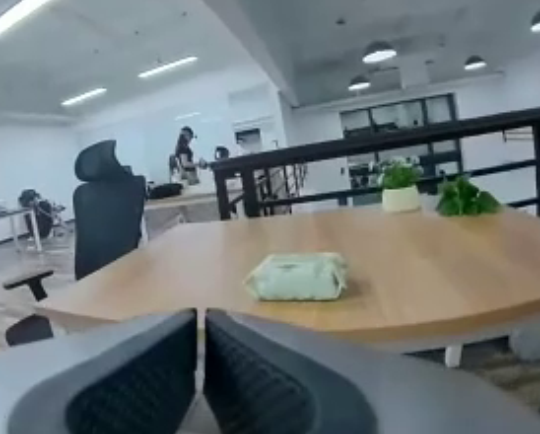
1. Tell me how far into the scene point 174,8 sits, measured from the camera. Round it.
384 centimetres.
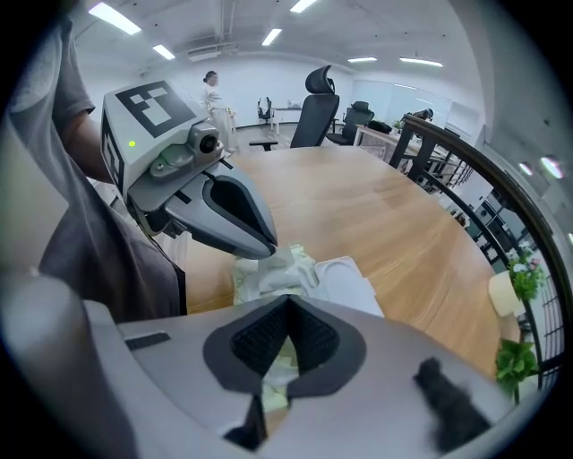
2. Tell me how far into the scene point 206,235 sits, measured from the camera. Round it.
10 centimetres.
